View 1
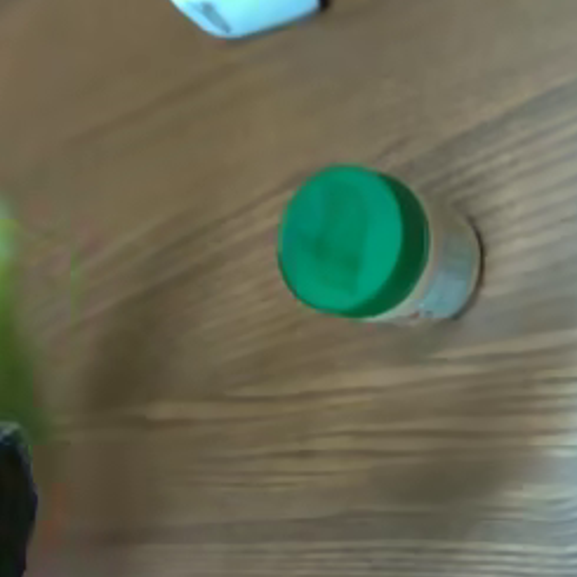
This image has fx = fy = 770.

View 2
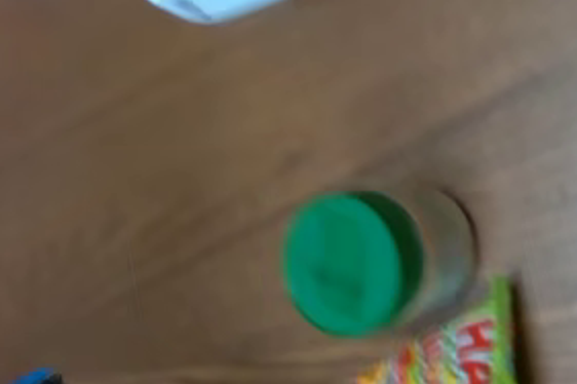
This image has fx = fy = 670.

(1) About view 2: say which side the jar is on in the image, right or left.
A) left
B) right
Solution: B
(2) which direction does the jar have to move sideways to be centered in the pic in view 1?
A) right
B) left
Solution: B
